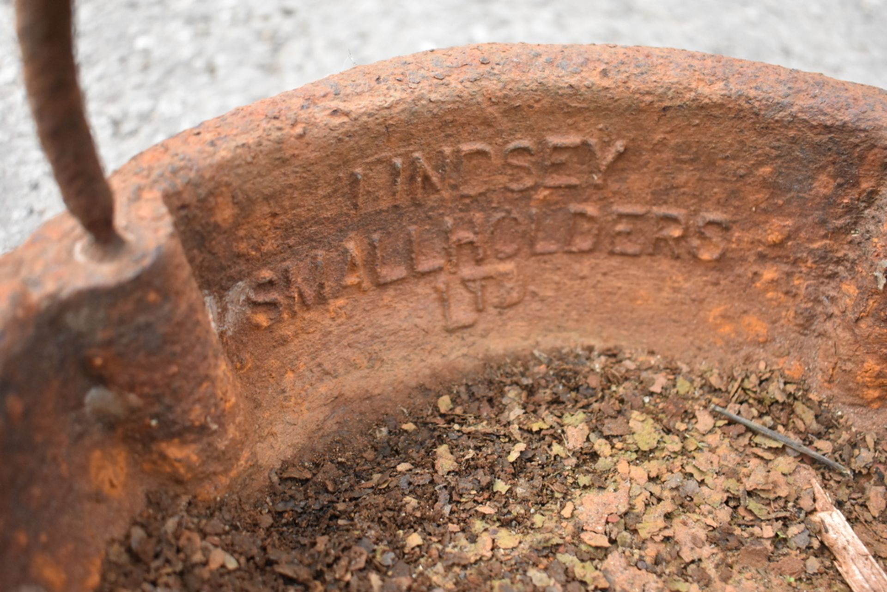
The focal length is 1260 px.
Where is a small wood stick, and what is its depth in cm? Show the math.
Location: (782, 440)
Opposite edges: (711, 406), (852, 474)
Size in pixels = √((852 − 711)² + (474 − 406)²) = 157 px
True size ≈ 4.2 cm
Distance = focal length × true size ÷ size in pixels = 1260 × 4.2 ÷ 157 = 33.7 cm
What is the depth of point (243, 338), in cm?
31.6
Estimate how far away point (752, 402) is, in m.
0.35
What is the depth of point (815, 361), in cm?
34.9
